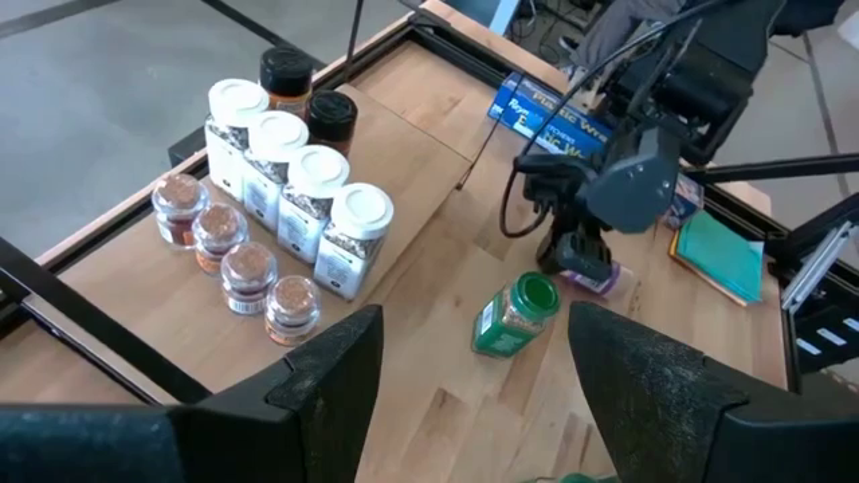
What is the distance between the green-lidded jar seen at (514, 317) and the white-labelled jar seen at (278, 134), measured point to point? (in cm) Straight-line distance, the green-lidded jar seen at (514, 317) to the white-labelled jar seen at (278, 134): 24.9 cm.
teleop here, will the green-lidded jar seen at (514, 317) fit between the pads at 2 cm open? no
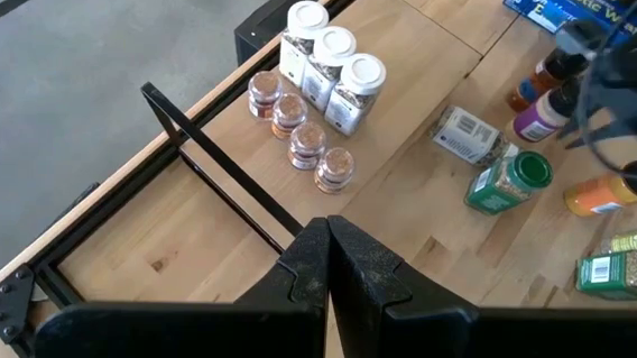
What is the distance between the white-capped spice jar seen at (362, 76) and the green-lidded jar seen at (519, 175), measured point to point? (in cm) Straight-line distance, the white-capped spice jar seen at (362, 76) to the green-lidded jar seen at (519, 175): 20.4 cm.
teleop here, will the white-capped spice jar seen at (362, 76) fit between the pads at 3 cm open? no
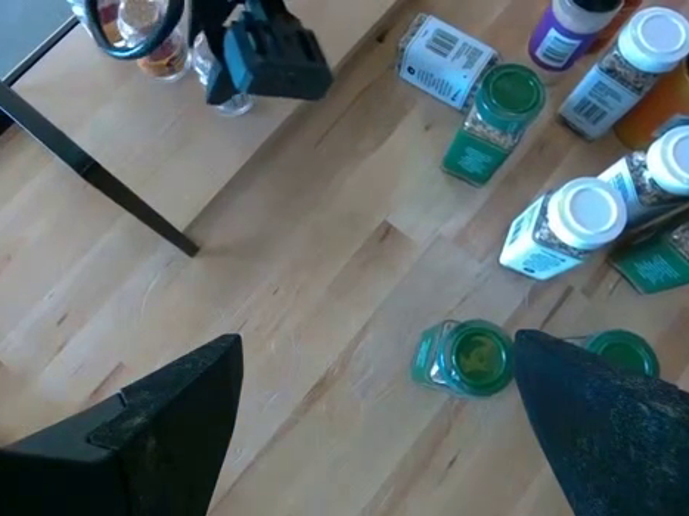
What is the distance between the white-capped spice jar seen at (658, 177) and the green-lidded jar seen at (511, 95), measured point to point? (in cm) Straight-line distance, the white-capped spice jar seen at (658, 177) to the green-lidded jar seen at (511, 95): 11.0 cm.
